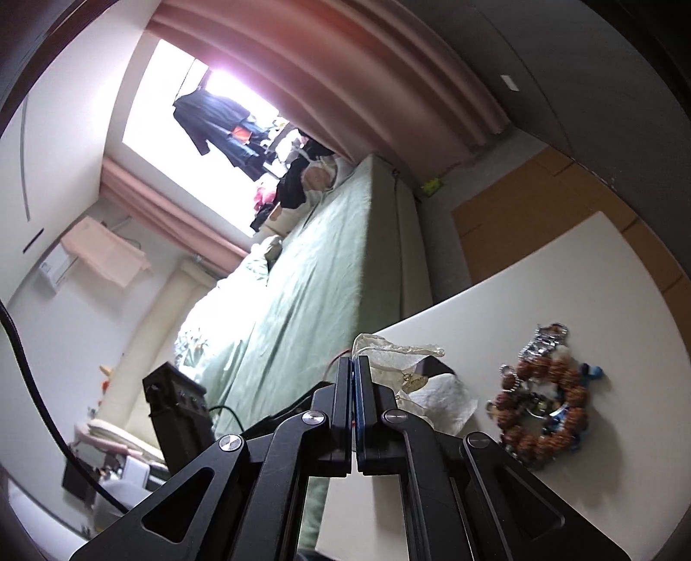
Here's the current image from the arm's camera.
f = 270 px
farthest of the spot at pixel (435, 278) and the spot at pixel (201, 165) - The spot at pixel (201, 165).
line length the spot at pixel (357, 78) to the spot at pixel (458, 345) - 1.45 meters.
farther from camera (the spot at pixel (458, 345) vs the spot at pixel (357, 78)) - The spot at pixel (357, 78).
